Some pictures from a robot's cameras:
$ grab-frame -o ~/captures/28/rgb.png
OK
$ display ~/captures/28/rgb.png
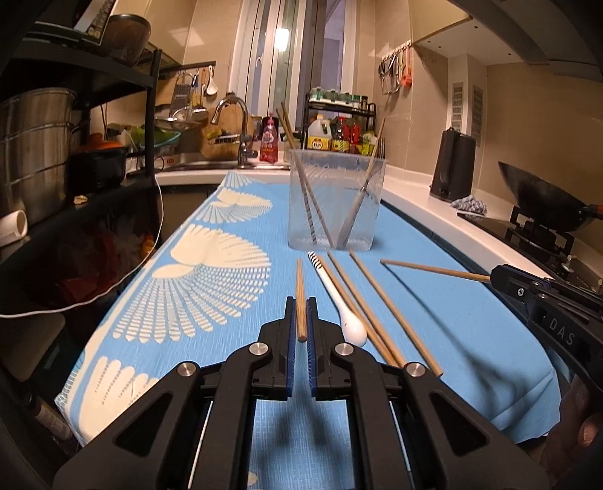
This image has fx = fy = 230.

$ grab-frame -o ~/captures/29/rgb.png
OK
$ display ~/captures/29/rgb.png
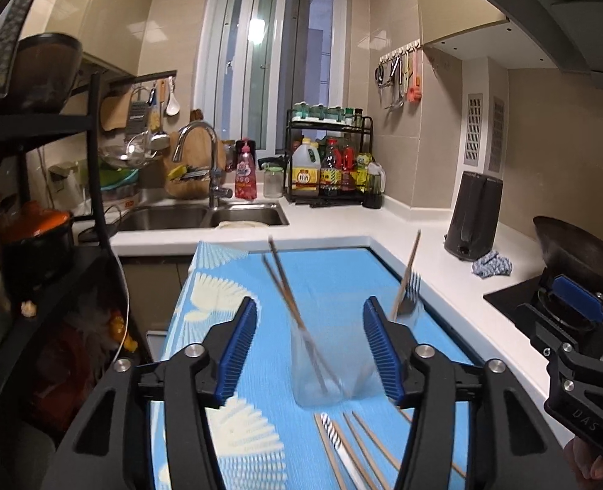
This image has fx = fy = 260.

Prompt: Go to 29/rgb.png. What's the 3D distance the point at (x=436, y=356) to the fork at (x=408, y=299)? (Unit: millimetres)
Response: The estimated distance from the fork at (x=408, y=299) to the point at (x=436, y=356) is 232mm.

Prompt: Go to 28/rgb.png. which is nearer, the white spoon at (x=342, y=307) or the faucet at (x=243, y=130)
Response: Of the white spoon at (x=342, y=307) and the faucet at (x=243, y=130), nearest the camera position is the white spoon.

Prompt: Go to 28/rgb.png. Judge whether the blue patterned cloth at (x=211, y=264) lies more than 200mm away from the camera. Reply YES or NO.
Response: YES.

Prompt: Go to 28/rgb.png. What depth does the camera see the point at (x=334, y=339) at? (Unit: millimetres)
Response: From the lens, the point at (x=334, y=339) is about 86mm away.

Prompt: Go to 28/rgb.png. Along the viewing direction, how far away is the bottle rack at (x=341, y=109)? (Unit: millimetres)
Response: From where the picture was taken, the bottle rack at (x=341, y=109) is about 1120mm away.

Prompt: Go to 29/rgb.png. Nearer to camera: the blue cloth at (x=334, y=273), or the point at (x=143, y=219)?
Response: Looking at the blue cloth at (x=334, y=273) and the point at (x=143, y=219), the camera sits closer to the blue cloth at (x=334, y=273).

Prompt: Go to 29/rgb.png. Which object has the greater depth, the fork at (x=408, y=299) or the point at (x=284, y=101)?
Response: Comparing the point at (x=284, y=101) and the fork at (x=408, y=299), the more distant object is the point at (x=284, y=101).

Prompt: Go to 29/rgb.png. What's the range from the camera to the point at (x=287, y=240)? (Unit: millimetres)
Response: The distance from the camera to the point at (x=287, y=240) is 720mm.

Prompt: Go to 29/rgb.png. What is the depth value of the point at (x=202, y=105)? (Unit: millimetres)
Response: The camera is separated from the point at (x=202, y=105) by 1095mm.

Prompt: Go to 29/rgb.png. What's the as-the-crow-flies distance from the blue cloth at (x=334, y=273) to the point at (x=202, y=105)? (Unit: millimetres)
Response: As the crow flies, the blue cloth at (x=334, y=273) to the point at (x=202, y=105) is 1090mm.

